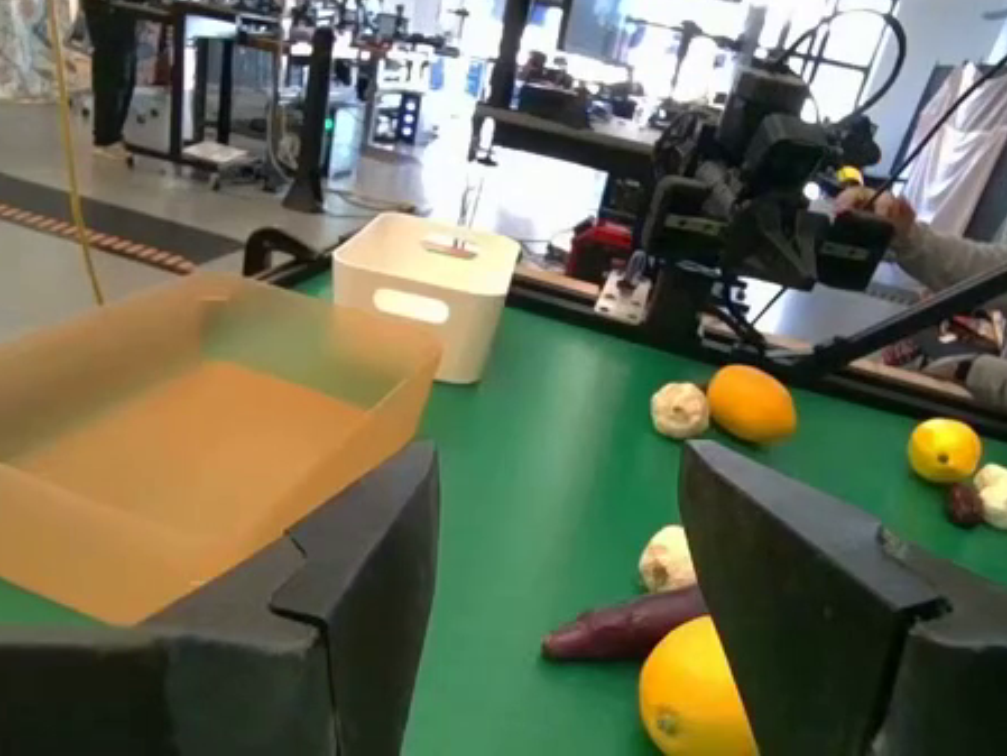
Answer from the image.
### In this photo, with respect to the white basket seen at (404,254), does the long purple eggplant appear left or right?
right

### The fruit seen at (752,409) is where the long purple eggplant needs to go. Does it have to move closer to the camera or farther from the camera?
farther

### Does the fruit seen at (752,409) have a width below 20 cm?
yes

